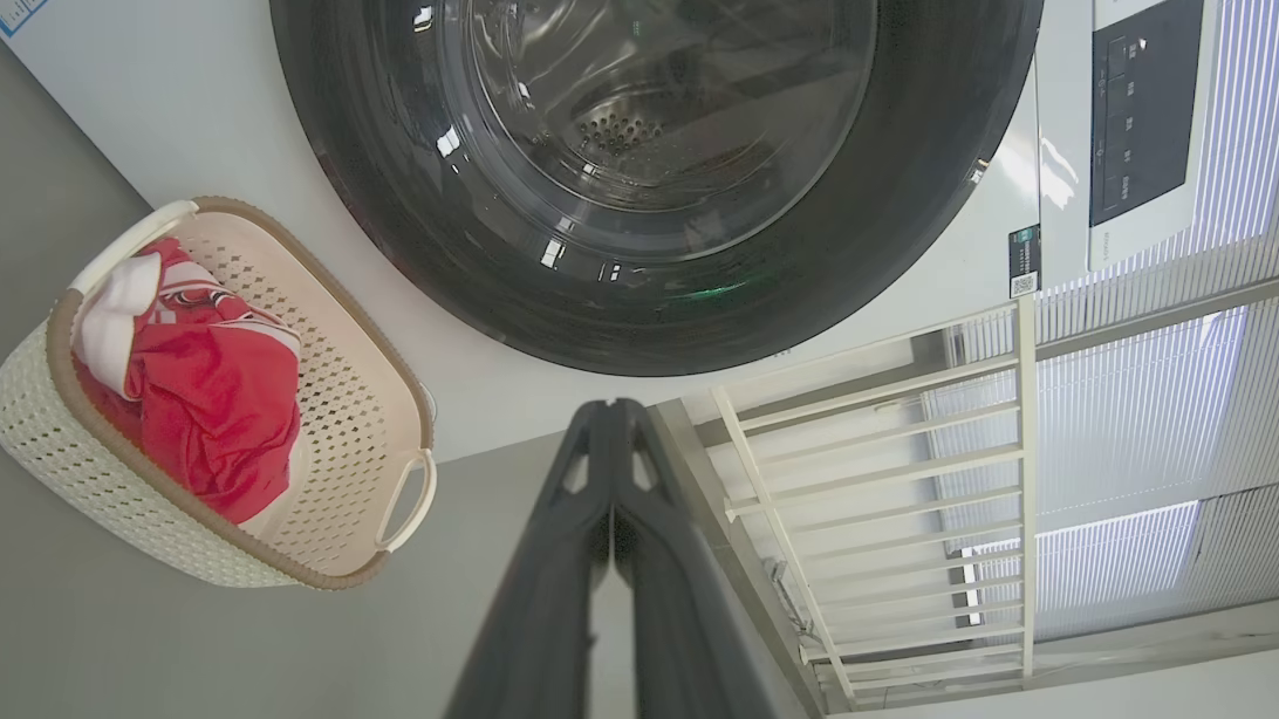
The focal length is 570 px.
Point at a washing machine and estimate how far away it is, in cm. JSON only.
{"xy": [669, 151], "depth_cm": 48.5}
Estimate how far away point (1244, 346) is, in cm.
167.2
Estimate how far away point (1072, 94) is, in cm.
40.2
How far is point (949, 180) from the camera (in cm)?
39.6
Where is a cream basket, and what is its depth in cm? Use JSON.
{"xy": [314, 541], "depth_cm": 52.1}
